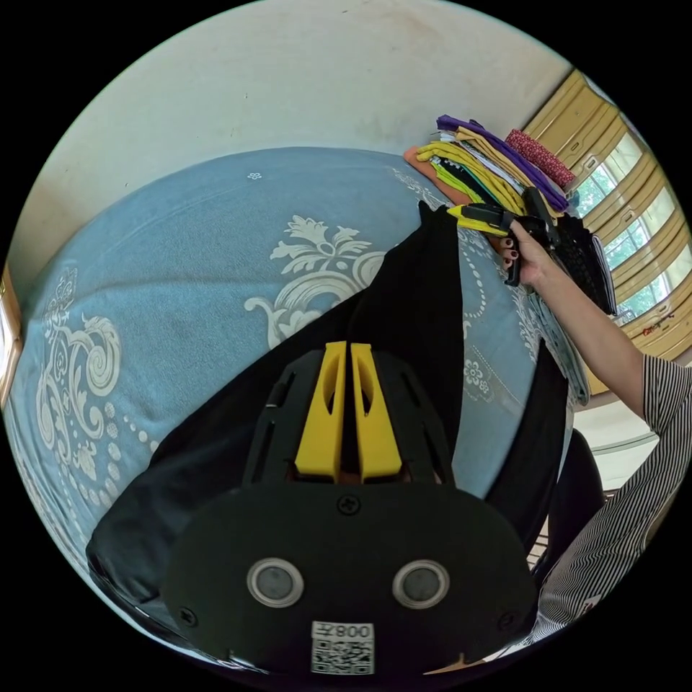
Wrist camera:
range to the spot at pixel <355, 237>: 9.6in.
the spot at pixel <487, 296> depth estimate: 11.9in.
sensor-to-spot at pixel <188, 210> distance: 7.0in.
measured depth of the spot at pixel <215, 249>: 7.0in.
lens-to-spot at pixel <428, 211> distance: 13.2in.
